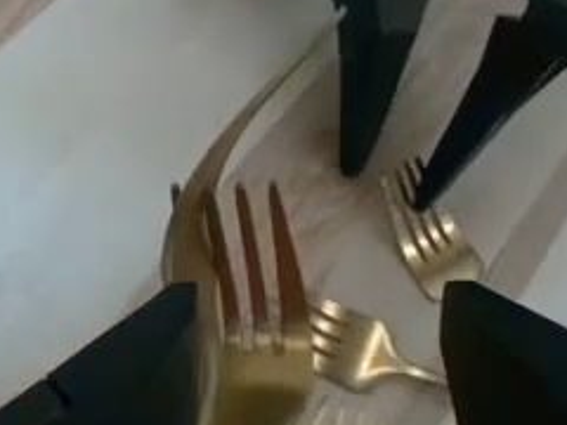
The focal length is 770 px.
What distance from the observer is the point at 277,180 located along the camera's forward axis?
0.27 metres

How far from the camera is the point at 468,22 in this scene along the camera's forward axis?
0.989ft

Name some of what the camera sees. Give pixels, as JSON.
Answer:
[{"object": "gold fork", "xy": [246, 341]}]

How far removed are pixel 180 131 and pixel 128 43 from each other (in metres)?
0.04

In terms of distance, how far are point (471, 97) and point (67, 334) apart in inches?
5.63

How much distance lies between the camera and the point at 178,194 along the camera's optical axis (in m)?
0.25

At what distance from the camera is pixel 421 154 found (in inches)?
11.07

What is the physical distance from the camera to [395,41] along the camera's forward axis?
24.7 centimetres

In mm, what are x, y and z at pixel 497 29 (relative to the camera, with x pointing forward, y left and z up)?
(217, -60, 52)

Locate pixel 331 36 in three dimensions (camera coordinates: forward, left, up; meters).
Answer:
(0.286, -0.018, 0.066)

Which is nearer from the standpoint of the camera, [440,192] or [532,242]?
[440,192]

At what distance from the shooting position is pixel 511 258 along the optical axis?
0.915 feet

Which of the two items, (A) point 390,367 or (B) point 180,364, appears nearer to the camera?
(B) point 180,364

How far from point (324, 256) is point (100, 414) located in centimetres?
19.8

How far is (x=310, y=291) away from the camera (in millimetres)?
258

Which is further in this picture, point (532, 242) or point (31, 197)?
point (532, 242)

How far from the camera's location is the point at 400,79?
0.26 m
